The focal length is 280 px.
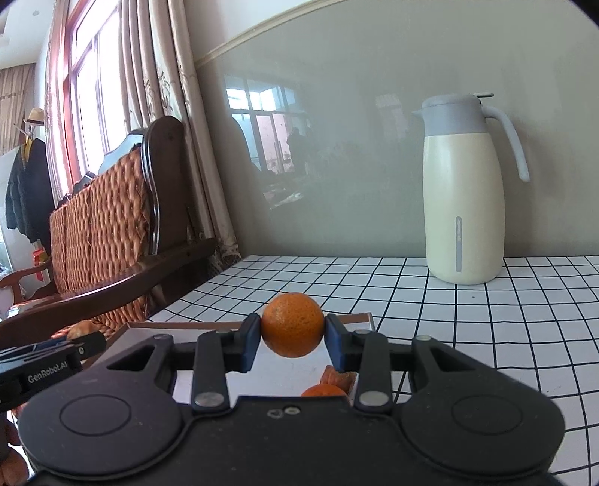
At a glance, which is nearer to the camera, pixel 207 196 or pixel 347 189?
pixel 347 189

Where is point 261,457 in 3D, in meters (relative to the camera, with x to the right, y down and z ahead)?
(-0.006, 0.037, 0.040)

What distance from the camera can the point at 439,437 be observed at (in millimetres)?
41

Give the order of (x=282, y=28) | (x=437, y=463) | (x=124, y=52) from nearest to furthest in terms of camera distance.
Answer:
(x=437, y=463) → (x=282, y=28) → (x=124, y=52)

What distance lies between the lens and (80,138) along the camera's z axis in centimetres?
136.9

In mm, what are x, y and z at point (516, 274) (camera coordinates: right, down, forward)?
(344, 32, 329)

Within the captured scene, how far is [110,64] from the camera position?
0.949m

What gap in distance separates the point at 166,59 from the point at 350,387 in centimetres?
82.9

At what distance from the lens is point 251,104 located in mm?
578

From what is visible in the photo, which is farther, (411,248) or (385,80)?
(411,248)

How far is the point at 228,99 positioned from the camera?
0.603m

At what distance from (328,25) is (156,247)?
0.615 m

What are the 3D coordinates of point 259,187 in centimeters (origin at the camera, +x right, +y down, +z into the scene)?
(-8.0, -15.8, 64.9)

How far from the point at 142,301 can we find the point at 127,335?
30.1cm

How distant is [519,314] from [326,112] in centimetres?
48.4

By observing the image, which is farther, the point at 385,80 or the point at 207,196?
the point at 207,196

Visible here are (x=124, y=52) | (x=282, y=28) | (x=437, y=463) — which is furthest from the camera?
(x=124, y=52)

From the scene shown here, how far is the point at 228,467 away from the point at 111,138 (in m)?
1.549

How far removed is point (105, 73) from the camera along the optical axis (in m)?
0.989

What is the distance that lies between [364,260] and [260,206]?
0.955ft

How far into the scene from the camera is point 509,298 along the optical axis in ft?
0.940

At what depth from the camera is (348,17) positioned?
396 millimetres

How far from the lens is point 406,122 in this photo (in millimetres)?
434
